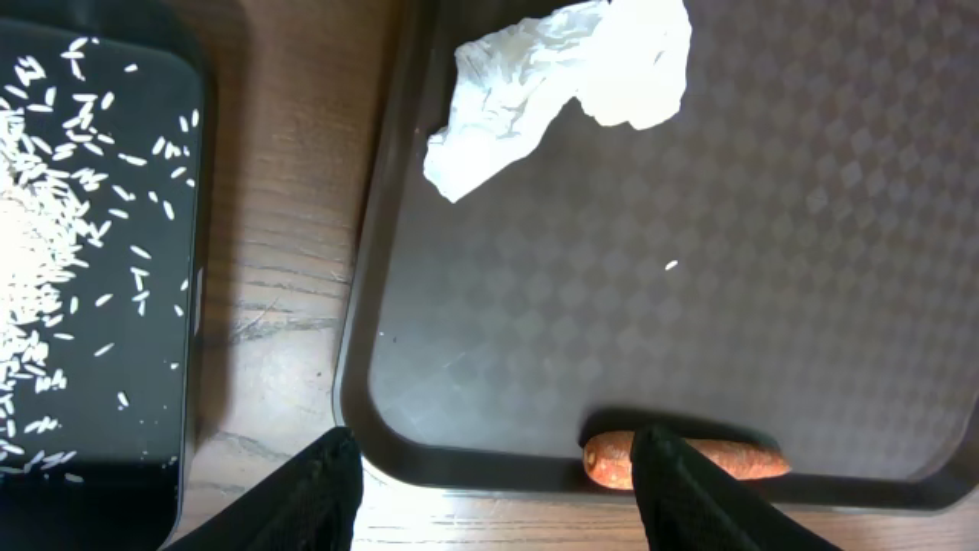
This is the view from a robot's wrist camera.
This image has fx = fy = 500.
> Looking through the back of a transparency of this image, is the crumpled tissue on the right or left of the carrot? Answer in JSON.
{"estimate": "right"}
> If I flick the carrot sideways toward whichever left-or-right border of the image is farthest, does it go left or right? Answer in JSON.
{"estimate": "left"}
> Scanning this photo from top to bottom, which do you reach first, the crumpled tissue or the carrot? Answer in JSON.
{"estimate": "the crumpled tissue"}
